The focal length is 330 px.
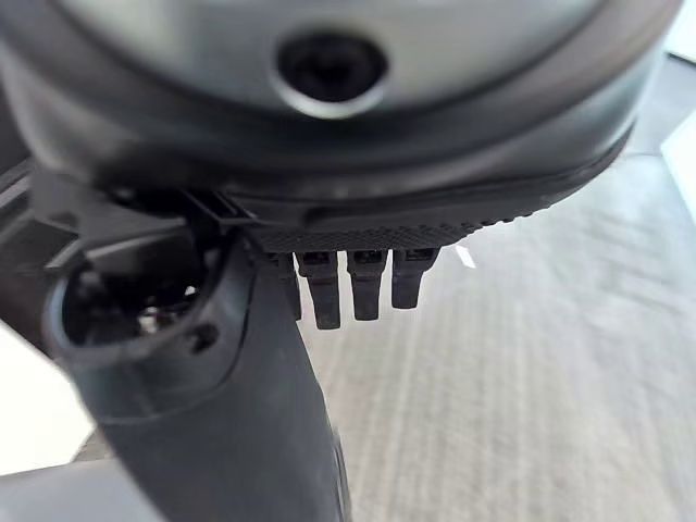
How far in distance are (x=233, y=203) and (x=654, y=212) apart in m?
1.149

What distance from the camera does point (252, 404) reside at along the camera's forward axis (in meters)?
0.064

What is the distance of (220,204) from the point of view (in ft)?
0.204

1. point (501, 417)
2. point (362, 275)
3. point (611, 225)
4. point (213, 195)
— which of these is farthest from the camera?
point (611, 225)

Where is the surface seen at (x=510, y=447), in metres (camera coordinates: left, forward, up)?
(-0.276, 0.555, -0.294)

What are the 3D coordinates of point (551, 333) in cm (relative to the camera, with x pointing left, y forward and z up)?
(-41.3, 66.1, -12.1)

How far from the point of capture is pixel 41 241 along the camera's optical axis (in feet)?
0.495

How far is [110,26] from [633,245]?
3.433 feet

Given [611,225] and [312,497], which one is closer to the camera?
[312,497]

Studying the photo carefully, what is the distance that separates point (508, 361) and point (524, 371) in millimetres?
32

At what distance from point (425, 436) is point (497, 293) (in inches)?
13.17

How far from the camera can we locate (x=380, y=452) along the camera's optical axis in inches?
21.35

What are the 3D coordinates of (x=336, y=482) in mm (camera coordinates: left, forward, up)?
(3, 99, -63)

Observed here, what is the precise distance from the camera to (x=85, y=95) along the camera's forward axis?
0.143ft

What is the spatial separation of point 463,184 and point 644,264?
0.977 meters

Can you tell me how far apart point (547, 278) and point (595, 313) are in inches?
4.43

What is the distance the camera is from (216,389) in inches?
2.21

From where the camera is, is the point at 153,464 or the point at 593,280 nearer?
the point at 153,464

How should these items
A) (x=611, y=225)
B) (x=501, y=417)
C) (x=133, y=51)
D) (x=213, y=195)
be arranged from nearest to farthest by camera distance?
(x=133, y=51), (x=213, y=195), (x=501, y=417), (x=611, y=225)

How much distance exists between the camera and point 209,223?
0.063m

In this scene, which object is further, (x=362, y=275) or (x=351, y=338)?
(x=351, y=338)

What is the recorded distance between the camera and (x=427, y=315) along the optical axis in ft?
2.180

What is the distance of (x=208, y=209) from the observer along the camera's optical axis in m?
0.062
